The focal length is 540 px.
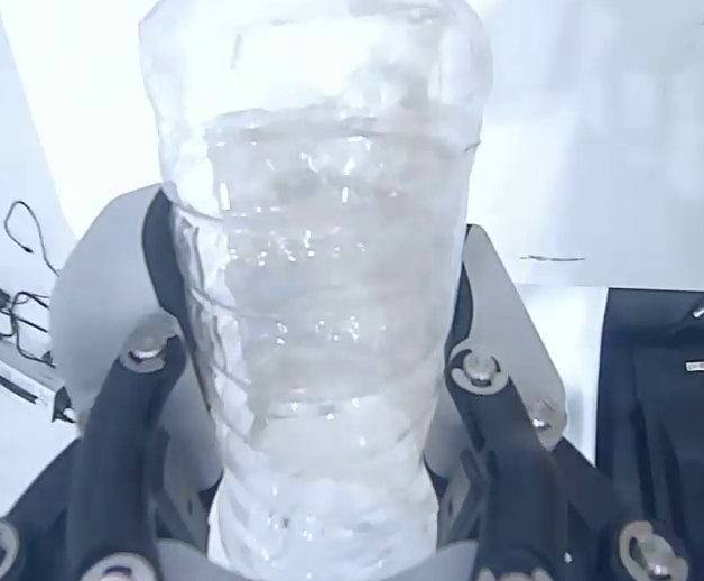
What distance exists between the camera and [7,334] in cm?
142.4

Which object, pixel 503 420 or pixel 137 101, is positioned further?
pixel 137 101

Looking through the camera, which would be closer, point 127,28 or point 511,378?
point 511,378

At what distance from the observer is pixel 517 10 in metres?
0.268

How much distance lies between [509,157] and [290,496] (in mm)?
246

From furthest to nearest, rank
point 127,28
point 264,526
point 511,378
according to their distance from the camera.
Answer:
point 127,28
point 264,526
point 511,378

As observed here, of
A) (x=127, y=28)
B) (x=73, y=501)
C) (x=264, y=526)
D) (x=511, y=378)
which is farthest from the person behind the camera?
(x=127, y=28)

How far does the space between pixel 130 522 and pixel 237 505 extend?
0.056 m

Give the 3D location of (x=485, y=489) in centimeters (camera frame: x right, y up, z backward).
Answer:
(1.9, -2.8, -7.8)

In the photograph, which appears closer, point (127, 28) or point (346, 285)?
point (346, 285)

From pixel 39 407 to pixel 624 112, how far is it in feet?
5.672

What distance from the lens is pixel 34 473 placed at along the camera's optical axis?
1.732m

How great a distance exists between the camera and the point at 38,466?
1.702 m

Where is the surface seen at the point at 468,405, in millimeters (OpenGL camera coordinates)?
(18, -18, -89)

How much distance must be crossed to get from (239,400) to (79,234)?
1.221 feet

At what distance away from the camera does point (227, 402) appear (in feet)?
0.350

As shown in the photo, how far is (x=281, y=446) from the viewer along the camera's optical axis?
110 mm

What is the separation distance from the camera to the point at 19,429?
5.378 ft

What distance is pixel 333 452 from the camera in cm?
11.2

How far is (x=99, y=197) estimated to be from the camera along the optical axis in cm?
39.4

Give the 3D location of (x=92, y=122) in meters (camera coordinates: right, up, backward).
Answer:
(-0.187, 0.120, -0.365)

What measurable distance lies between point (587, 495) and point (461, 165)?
0.057 meters
